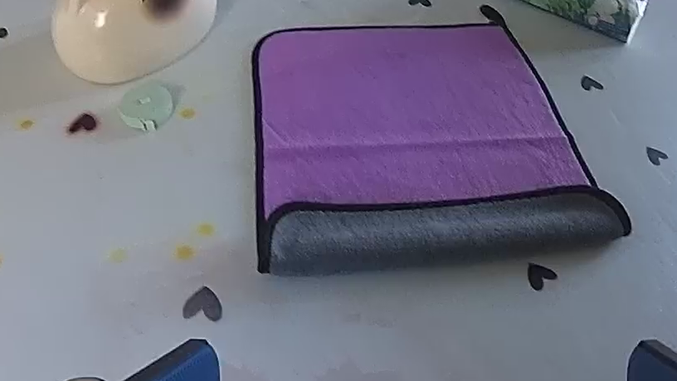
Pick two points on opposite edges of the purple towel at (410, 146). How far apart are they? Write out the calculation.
True size ≈ 29.4 cm
Endpoints: (256, 153), (571, 139)
Size in pixels = sqrt((571 - 256)^2 + (153 - 139)^2) = 315 px
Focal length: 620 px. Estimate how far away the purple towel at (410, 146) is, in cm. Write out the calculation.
Depth = focal length * true size / size in pixels = 620 * 29.4 / 315 = 57.9 cm
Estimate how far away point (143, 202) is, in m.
0.460
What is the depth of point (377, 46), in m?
0.635
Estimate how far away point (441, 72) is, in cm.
62.0
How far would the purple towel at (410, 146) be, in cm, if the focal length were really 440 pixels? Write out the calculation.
Depth = focal length * true size / size in pixels = 440 * 29.4 / 315 = 41.1 cm
